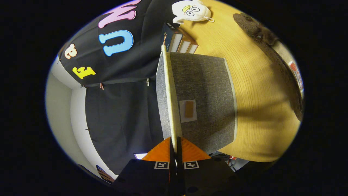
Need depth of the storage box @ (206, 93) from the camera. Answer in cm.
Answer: Approximately 16.2 centimetres.
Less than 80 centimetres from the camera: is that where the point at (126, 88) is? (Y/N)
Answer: N.
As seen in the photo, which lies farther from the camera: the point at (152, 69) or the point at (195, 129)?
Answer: The point at (152, 69) is further away.
